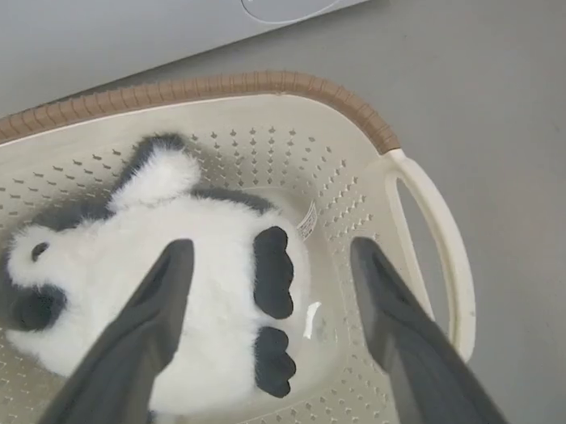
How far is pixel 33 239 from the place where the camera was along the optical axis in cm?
25.9

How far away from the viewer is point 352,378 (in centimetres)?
29.7

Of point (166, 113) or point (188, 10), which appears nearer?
point (166, 113)

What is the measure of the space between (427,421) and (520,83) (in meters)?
0.429

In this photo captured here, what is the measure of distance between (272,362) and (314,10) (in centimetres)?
29.4

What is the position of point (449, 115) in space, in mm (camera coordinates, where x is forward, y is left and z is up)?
(385, -160, 94)

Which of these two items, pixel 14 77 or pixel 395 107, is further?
pixel 395 107

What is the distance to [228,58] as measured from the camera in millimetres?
385

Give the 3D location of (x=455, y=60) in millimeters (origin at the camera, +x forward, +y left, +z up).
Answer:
(397, -171, 151)

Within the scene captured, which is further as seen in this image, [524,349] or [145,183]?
[524,349]

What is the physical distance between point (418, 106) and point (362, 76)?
0.201 ft

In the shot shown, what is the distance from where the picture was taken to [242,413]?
309mm

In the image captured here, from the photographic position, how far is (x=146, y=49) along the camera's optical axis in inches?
12.71

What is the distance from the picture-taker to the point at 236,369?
225 millimetres

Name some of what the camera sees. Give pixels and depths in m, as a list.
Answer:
- plush toy (203, 302): 0.221 m
- cream basket (170, 91): 0.213 m

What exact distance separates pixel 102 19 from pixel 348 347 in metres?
0.305

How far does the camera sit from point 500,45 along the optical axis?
0.403 m

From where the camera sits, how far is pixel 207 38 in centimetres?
33.6
